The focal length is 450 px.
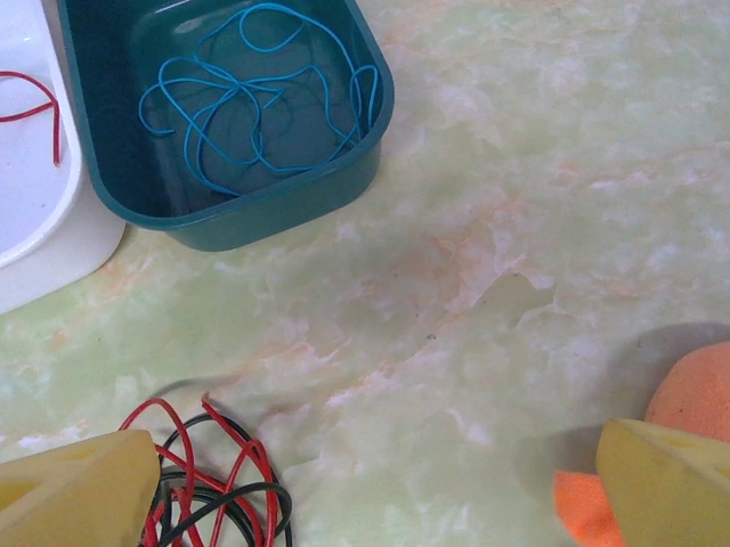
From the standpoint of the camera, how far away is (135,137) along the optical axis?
0.947 feet

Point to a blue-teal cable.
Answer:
(252, 92)

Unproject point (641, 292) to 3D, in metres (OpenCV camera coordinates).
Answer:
(0.155, 0.010, 0.250)

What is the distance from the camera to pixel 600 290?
0.252 m

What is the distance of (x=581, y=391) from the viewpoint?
0.235 metres

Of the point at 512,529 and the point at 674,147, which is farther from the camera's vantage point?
the point at 674,147

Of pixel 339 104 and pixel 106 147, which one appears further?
pixel 339 104

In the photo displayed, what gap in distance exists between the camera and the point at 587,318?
248mm

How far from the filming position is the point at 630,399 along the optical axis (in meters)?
0.232

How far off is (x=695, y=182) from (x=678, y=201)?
1.8 cm

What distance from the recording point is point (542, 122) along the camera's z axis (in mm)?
291

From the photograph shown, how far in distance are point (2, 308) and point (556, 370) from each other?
1.048ft

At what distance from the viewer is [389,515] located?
223mm

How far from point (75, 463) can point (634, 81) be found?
1.174ft

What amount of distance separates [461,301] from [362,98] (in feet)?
0.449

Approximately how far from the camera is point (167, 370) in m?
0.256

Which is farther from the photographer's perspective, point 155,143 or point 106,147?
point 155,143

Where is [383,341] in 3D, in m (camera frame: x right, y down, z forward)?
(0.009, 0.038, 0.252)
